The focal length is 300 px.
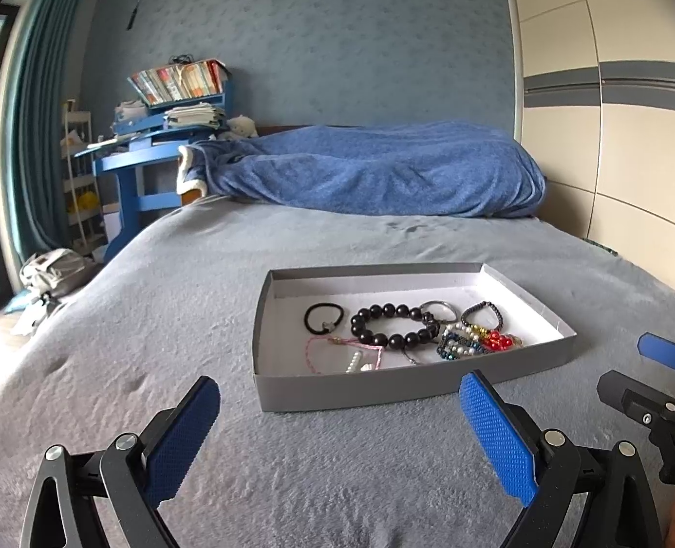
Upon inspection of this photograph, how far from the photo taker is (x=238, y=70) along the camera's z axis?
1.450 m

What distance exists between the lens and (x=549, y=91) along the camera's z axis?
1297 millimetres

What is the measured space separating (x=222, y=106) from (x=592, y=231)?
6.921ft

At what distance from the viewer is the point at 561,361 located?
0.224 m

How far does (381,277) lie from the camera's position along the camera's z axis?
36.9 centimetres

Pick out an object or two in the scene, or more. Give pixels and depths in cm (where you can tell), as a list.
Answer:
- shallow grey box lid (390,393): 19.6 cm
- blue blanket (380,172): 99.5 cm
- metal ring (439,310)
- black hair tie (324,317)
- black bead bracelet (391,324)
- wardrobe (632,142)

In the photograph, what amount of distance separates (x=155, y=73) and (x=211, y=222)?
4.548ft

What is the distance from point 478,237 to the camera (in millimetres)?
692

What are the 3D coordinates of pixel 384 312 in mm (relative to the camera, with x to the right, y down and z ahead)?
(50, 41, 316)

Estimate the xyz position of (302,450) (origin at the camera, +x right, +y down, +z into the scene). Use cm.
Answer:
(-2.2, 11.0, 16.3)

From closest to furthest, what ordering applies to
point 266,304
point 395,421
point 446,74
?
point 395,421 → point 266,304 → point 446,74

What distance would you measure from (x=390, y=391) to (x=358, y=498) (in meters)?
0.080

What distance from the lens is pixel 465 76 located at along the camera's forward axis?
1.559 m

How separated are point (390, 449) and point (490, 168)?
106.4 centimetres

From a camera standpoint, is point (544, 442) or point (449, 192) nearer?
point (544, 442)

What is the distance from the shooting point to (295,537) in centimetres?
10.6

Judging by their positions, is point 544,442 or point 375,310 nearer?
point 544,442

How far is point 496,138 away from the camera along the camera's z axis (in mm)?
1030
